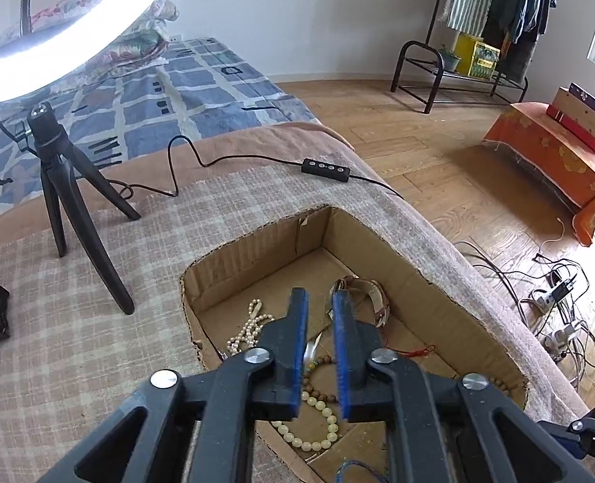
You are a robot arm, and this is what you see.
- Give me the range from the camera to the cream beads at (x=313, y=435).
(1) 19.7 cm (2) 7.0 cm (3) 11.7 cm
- 1
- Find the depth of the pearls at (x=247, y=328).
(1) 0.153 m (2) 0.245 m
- 2
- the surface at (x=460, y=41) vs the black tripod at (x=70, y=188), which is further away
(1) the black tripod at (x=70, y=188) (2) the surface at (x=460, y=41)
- 2
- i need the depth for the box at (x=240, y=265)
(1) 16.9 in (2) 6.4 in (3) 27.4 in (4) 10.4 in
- 4
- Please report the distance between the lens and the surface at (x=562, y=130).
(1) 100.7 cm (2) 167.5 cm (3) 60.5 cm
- 1
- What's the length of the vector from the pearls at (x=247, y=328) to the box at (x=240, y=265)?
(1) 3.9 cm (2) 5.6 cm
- 2
